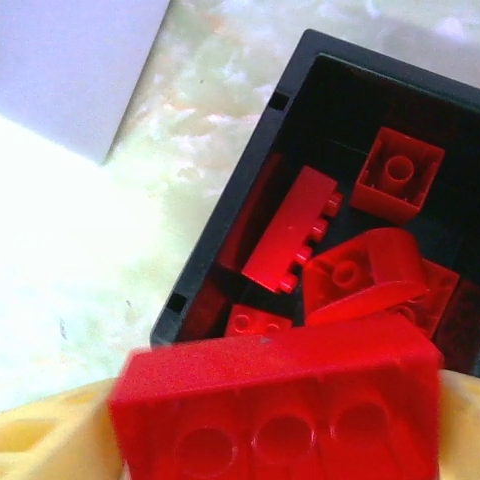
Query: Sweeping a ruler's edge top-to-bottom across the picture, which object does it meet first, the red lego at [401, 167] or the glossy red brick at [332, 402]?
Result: the red lego
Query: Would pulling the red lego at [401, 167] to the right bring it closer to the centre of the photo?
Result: no
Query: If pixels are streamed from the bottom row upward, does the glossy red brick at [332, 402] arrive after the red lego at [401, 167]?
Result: no
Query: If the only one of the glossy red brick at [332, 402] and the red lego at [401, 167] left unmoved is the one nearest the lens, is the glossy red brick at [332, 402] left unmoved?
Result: yes
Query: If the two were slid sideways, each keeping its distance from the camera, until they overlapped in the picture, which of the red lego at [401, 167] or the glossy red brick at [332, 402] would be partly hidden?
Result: the red lego
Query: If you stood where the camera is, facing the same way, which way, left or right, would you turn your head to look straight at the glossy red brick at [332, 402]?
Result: right
